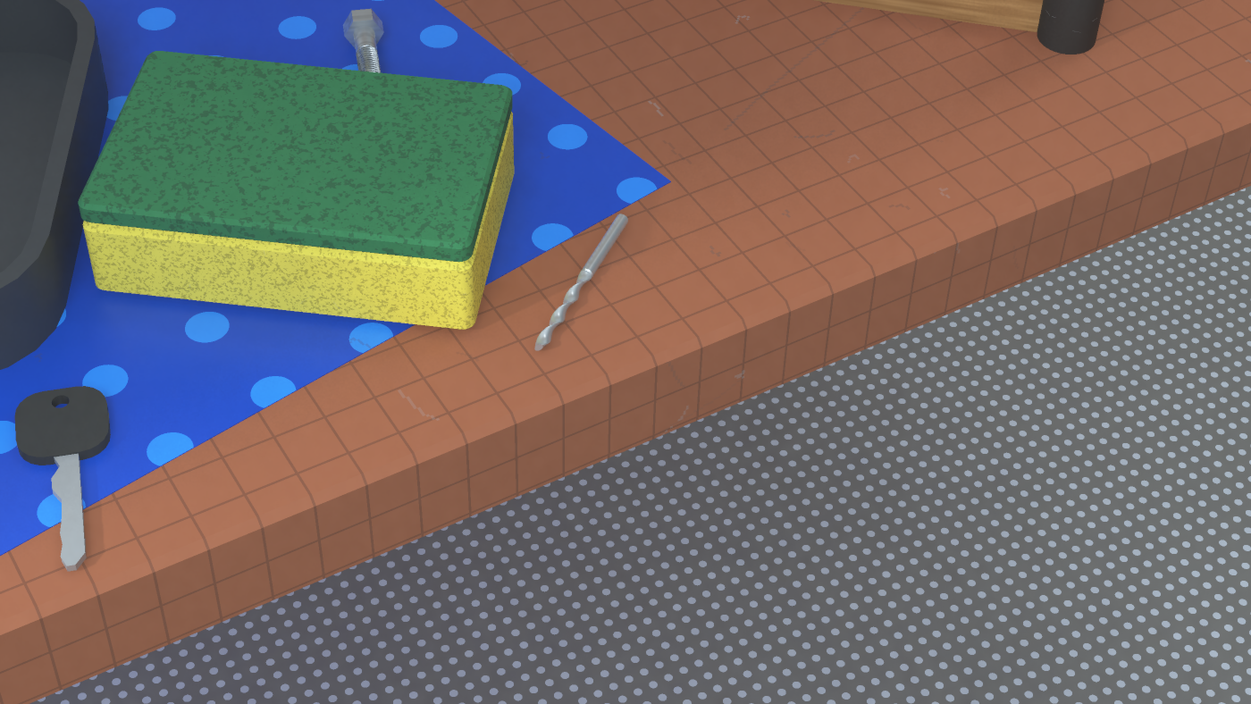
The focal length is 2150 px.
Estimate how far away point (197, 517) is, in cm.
47.4
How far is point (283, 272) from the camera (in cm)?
50.8
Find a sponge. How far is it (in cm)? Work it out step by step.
Location: (302, 189)
Endpoints: (95, 165), (504, 209)
Size in the image = sqrt((504 - 95)**2 + (209 - 165)**2) = 411 px
True size ~ 9.8 cm
Depth = focal length * true size / size in the image = 2150 * 9.8 / 411 = 51.3 cm
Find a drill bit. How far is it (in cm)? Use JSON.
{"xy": [583, 279], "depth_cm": 52.6}
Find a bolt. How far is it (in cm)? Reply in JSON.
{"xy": [365, 37], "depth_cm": 58.3}
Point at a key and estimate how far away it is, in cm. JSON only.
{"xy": [64, 448], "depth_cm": 48.3}
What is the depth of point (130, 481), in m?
0.480
